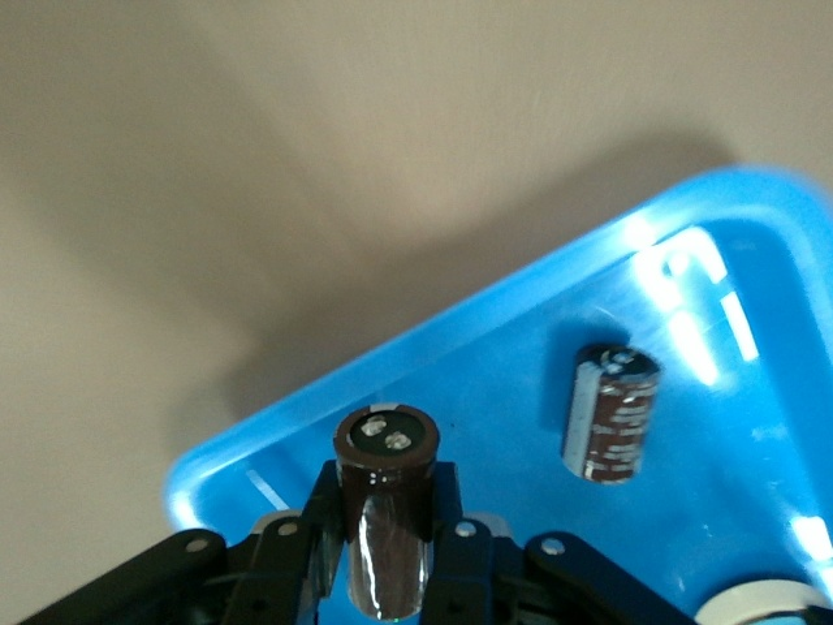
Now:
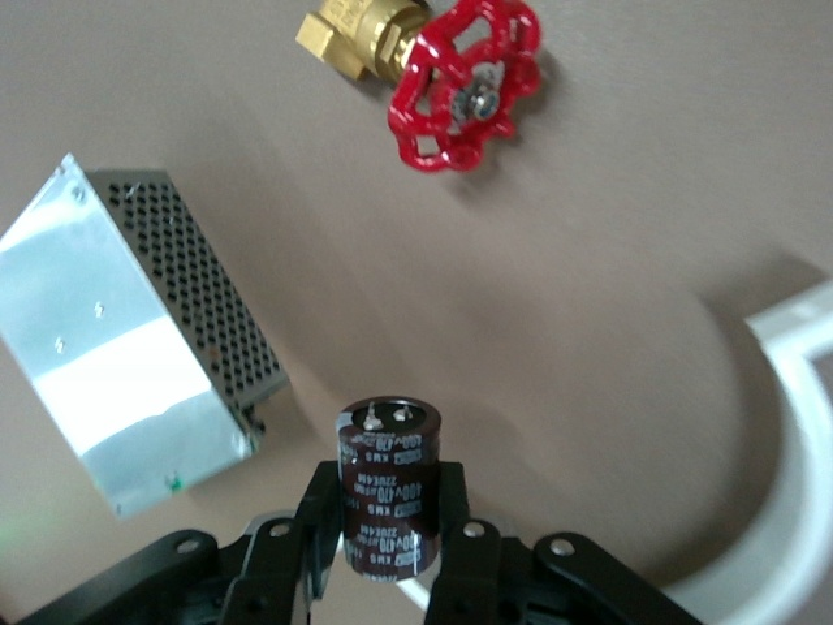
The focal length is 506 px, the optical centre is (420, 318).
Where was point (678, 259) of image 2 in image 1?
out of view
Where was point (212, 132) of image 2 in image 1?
out of view
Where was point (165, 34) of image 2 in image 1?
out of view
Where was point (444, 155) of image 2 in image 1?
out of view
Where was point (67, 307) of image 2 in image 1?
out of view
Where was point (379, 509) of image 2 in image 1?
moved
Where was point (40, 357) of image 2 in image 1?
out of view
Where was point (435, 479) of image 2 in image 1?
on the gripper
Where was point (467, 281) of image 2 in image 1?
out of view
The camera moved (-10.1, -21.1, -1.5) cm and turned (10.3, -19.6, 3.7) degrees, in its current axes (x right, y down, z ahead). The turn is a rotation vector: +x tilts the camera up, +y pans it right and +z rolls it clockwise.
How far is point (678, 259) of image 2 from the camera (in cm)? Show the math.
Same point in image 1: out of view, so can't triangulate
Depth by eye ≈ 15.7 cm
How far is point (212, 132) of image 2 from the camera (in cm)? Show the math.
Same point in image 1: out of view, so can't triangulate
Depth by eye ≈ 20.4 cm
